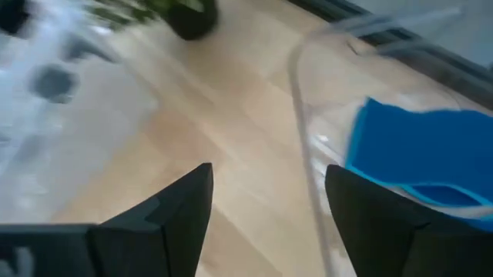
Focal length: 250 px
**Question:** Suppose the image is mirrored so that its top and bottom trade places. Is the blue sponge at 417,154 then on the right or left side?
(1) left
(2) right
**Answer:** 2

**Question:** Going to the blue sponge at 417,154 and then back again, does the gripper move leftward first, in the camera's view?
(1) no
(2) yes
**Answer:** 1

